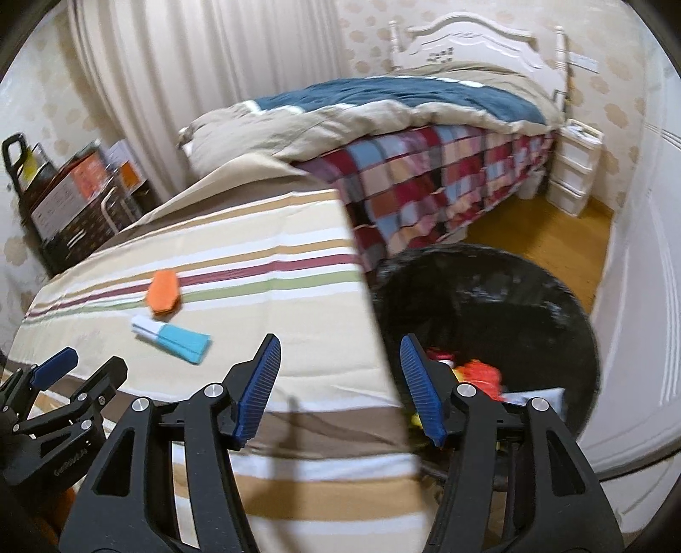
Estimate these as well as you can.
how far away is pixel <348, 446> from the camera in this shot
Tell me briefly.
About 11.0cm from the camera.
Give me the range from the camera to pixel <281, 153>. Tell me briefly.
About 38.4cm.
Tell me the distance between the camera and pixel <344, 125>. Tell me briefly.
About 42.3cm from the camera.
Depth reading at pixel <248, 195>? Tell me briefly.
31.0cm.
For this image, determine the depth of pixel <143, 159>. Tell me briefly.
Approximately 130.7cm.
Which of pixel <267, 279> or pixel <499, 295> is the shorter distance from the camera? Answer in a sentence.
That's pixel <267, 279>.
